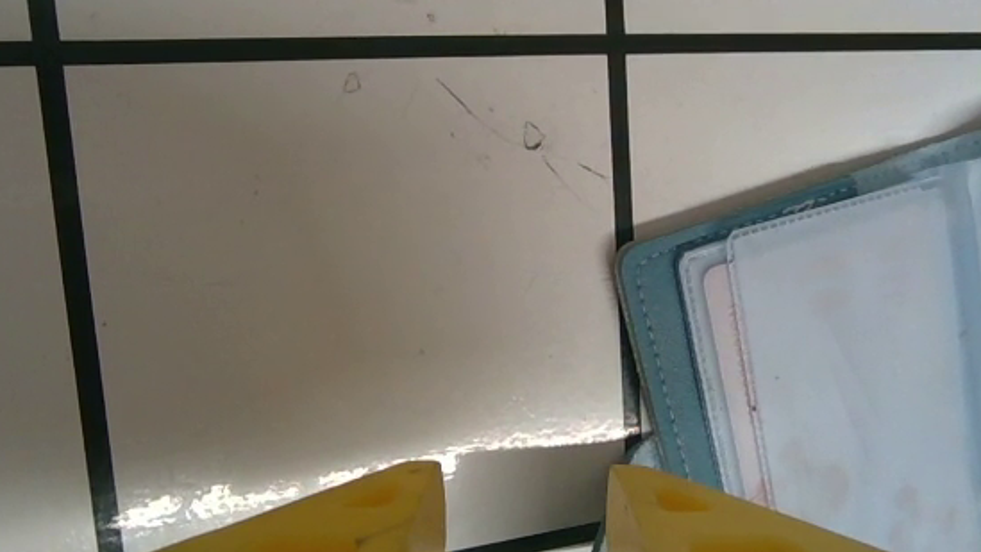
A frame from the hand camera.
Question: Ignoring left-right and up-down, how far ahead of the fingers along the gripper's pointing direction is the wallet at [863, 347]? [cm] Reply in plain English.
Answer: Only counting the approach direction, the wallet at [863, 347] is forward of the fingertip plane by 6.1 cm.

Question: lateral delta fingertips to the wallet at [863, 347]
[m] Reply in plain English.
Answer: The side-to-side move that centers the gripper on the wallet at [863, 347] is 0.075 m to the right.

